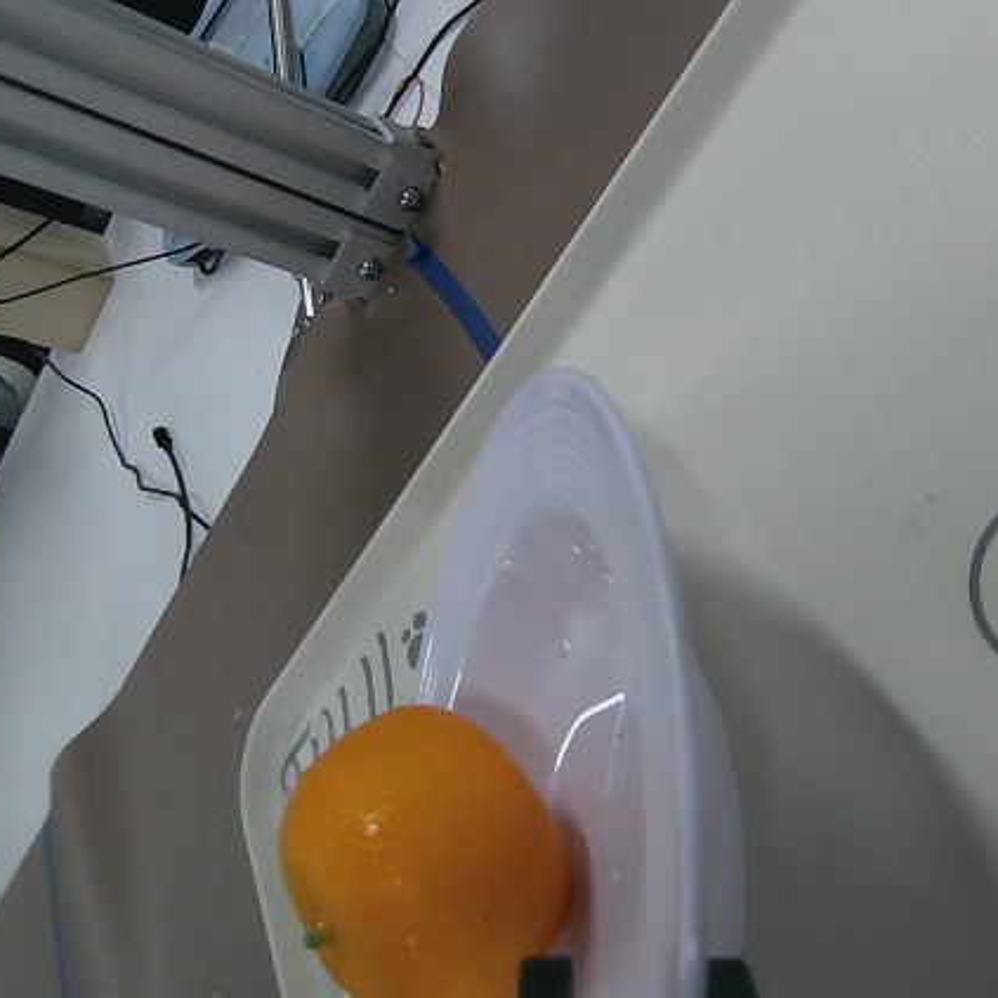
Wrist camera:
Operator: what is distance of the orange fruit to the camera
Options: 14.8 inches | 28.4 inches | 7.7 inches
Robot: 7.7 inches
